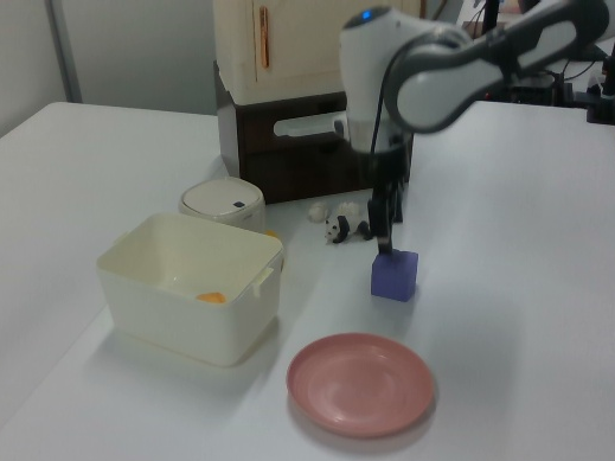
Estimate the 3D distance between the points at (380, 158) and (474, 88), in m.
0.205
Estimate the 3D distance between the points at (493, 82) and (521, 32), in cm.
6.1
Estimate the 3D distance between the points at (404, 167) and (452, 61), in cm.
22.7
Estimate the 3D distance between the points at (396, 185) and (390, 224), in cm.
6.8
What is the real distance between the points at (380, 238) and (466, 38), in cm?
30.6
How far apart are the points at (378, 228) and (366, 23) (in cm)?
29.3
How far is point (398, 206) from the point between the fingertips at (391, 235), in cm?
5.2
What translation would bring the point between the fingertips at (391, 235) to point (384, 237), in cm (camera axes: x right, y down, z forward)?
-2.2, 0.7, -5.4
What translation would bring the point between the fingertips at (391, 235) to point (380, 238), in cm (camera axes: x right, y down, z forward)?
-2.8, 0.9, -5.6
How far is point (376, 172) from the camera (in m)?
1.056
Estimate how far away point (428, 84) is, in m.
0.863
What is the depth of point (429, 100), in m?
0.870
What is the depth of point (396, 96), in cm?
88.9
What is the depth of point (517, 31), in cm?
81.8
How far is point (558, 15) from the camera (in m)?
0.801
